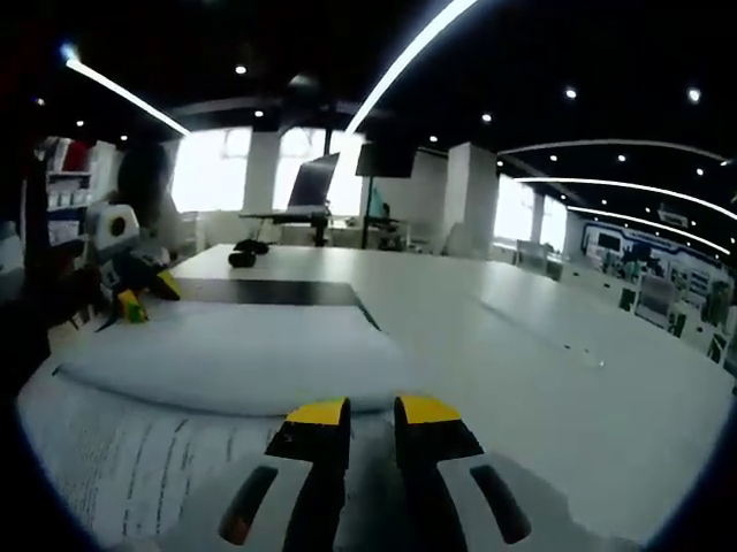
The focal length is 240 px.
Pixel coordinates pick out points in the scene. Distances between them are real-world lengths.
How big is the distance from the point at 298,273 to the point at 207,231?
4565 mm

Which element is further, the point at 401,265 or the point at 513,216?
the point at 513,216

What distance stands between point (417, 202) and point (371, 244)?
2784 mm

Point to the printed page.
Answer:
[127, 460]

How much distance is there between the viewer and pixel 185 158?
3.212 m

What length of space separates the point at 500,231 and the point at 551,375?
5446 mm

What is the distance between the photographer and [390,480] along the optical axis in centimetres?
8.6

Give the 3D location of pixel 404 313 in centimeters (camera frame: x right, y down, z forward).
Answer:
(4.1, 3.7, 30.2)

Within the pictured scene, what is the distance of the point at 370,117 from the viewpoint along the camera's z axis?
3545mm

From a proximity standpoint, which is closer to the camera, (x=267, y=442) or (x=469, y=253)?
(x=267, y=442)

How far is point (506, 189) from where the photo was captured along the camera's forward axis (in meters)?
4.617

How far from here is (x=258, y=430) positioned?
10.2 cm

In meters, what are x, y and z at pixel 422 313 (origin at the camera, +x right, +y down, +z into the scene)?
(0.064, 0.039, 0.309)

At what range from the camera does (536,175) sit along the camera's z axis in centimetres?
426.0

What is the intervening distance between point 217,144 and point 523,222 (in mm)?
6870

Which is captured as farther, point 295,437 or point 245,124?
point 245,124

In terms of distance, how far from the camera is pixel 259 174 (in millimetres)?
3898

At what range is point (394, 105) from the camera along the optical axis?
10.466ft
